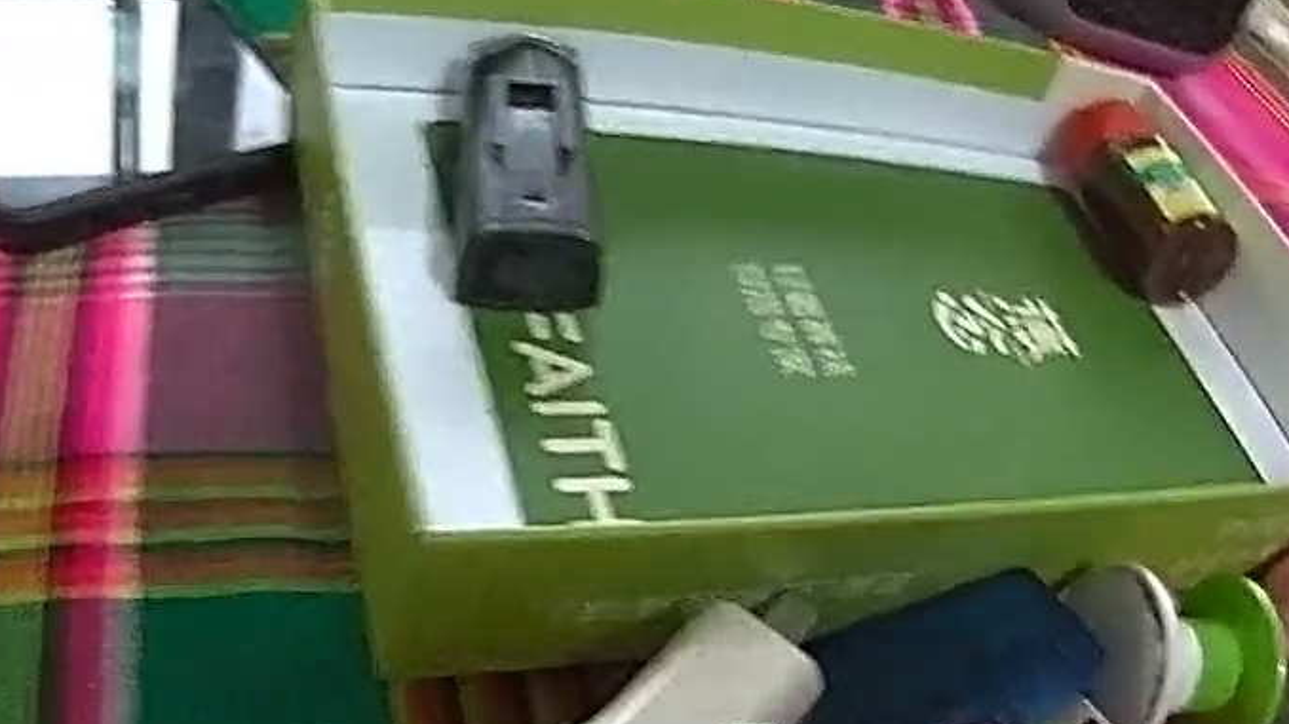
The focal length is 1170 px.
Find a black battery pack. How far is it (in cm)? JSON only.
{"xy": [521, 170], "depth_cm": 20.9}
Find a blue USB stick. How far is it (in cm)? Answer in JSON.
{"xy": [949, 673], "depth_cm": 16.4}
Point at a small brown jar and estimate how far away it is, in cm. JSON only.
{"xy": [1149, 198], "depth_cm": 26.6}
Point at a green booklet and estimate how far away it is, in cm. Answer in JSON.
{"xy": [835, 331], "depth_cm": 23.3}
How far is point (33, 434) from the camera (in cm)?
18.4
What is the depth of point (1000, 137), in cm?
29.9
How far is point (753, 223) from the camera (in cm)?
25.1
